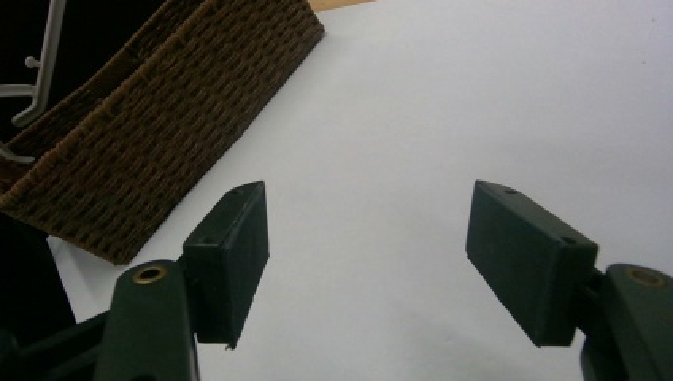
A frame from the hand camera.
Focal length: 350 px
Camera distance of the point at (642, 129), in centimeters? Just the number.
18.5
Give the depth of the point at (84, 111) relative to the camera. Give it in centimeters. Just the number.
51.2
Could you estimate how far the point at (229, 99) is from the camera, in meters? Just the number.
0.384
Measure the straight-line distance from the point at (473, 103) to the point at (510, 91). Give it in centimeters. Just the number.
2.5
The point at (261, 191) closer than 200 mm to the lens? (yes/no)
Yes.
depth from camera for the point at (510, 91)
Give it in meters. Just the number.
0.245
